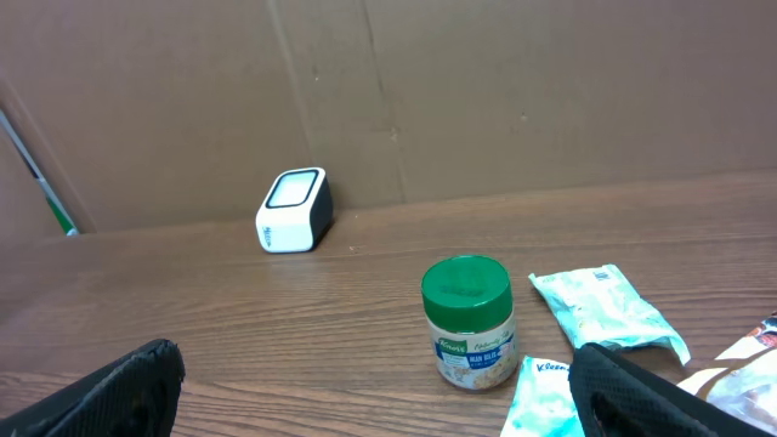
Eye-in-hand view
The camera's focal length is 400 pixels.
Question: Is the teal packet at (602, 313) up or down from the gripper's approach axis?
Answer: down

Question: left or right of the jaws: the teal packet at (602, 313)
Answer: right

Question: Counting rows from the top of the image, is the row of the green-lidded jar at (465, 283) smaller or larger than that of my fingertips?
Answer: smaller

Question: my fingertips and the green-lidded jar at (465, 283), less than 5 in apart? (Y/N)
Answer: N

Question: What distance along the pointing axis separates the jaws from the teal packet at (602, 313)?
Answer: 7.0 in

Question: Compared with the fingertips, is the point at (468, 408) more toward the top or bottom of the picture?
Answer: bottom

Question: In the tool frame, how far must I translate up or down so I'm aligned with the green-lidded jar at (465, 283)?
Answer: 3.6 in down

